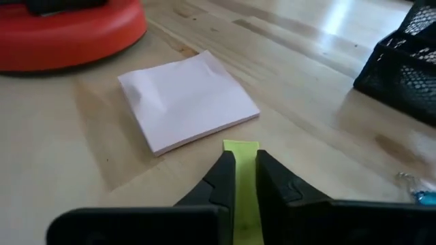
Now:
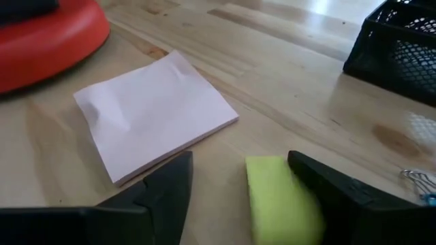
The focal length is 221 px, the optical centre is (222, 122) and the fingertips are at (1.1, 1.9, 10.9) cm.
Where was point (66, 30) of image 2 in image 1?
[113, 23]
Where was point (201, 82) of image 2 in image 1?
[230, 81]
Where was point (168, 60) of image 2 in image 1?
[200, 59]
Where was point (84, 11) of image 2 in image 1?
[129, 9]
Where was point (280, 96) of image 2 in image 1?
[296, 101]
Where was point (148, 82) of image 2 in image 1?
[182, 74]
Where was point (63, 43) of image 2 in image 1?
[109, 33]
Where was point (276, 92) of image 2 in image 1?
[293, 97]
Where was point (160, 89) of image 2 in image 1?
[193, 82]
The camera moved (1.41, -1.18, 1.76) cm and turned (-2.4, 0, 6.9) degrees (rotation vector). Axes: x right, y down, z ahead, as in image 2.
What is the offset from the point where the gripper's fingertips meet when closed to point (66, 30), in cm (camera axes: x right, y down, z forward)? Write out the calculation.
In image 1: (113, 23)
Lens distortion: small
With the camera's turn undone = (113, 23) rotated by (2.4, 0, -6.9) degrees = (99, 26)
Parallax in x = 99 - 66 = 33 px
Pixels from centre = 99 - 222 = -123 px
Depth = (focal length × move right - pixels from centre × move ahead) / parallax = (221 × 1.41 - (-123) × 1.76) / 33 = (311.61 - (-216.48)) / 33 = 528.09 / 33 = 16.0 cm
Right of the camera ≈ -11.4 cm
Down from the camera ≈ -6.8 cm
From the fingertips = (right, down, depth) - fingertips = (-11.4, -6.8, 16.0) - (1.1, 1.9, 10.9) = (-12.5, -8.7, 5.1) cm
Would closing now pinch that exact spot? no
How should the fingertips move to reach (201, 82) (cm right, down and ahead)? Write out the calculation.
In image 1: (230, 81)
Lens distortion: small
With the camera's turn undone = (230, 81) rotated by (2.4, 0, -6.9) degrees = (224, 71)
Parallax in x = 224 - 201 = 23 px
Pixels from centre = 224 - 222 = 2 px
Depth = (focal length × move right - pixels from centre × move ahead) / parallax = (221 × 1.41 - 2 × 1.76) / 23 = (311.61 - 3.52) / 23 = 308.09 / 23 = 13.4 cm
Right of the camera = (x - centre x) × depth / focal length = (201 - 222) × 13.4 / 221 = -1.3 cm
Down from the camera = (y - centre y) × depth / focal length = (82 - 122) × 13.4 / 221 = -2.4 cm
From the fingertips = (right, down, depth) - fingertips = (-1.3, -2.4, 13.4) - (1.1, 1.9, 10.9) = (-2.4, -4.3, 2.5) cm
Would closing now pinch that exact spot? no
